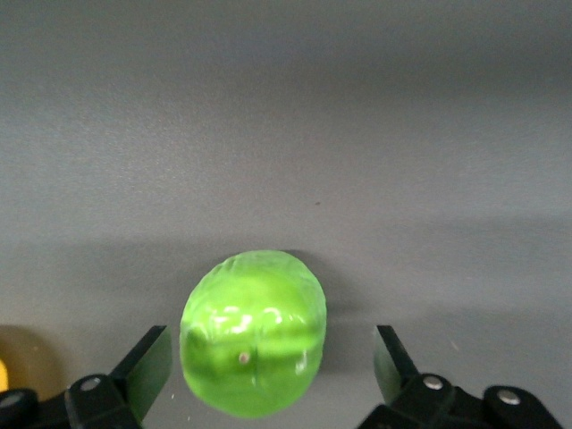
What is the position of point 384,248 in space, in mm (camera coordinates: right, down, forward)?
(57, 20, 205)

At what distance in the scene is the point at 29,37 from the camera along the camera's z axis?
0.202 m

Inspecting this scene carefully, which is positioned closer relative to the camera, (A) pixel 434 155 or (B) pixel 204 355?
(B) pixel 204 355

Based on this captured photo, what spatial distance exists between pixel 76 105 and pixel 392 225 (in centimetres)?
20.1

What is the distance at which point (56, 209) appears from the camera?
20.8 cm

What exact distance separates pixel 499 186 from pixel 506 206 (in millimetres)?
13

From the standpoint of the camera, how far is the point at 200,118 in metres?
0.203

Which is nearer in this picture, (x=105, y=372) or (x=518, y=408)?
(x=518, y=408)

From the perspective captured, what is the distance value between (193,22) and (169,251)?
0.135 m

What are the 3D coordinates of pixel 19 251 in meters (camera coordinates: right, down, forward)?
(-0.165, 0.022, 0.210)

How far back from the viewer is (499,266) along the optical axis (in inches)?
8.04

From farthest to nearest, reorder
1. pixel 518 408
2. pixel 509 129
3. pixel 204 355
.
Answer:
pixel 509 129 > pixel 204 355 > pixel 518 408

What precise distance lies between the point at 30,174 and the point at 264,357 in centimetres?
18.1

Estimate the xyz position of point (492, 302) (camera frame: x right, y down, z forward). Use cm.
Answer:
(12.2, 5.2, 20.5)

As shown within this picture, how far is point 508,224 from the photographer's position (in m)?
0.203

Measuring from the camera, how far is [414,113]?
200 mm

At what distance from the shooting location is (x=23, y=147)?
20.6 cm

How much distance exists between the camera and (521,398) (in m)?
0.094

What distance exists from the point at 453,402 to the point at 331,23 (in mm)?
194

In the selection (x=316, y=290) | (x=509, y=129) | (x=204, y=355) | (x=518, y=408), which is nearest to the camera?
(x=518, y=408)

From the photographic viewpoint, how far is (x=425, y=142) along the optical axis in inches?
7.91

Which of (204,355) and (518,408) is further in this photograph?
(204,355)

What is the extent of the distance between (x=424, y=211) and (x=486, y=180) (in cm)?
4.0
